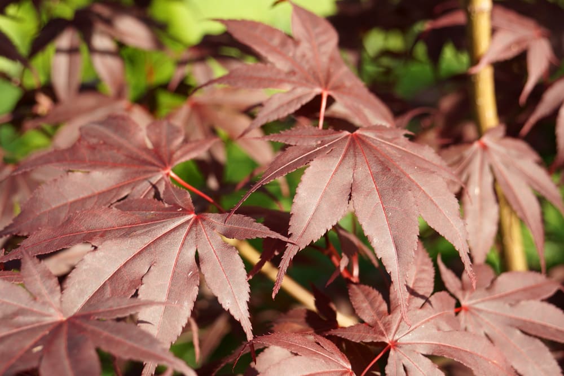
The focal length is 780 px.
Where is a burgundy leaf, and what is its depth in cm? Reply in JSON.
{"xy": [155, 254], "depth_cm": 25.0}
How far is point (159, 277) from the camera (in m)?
0.245
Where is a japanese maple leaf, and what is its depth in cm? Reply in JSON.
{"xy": [369, 190], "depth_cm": 25.2}
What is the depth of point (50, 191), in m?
0.274
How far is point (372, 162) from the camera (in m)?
0.261
